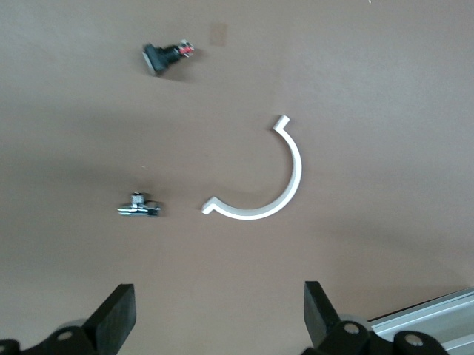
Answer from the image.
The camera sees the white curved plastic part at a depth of 45.5 centimetres.
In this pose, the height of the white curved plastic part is 1.6 centimetres.
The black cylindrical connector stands 4.3 centimetres high.
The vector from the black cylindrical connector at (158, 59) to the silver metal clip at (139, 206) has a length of 22.0 centimetres.
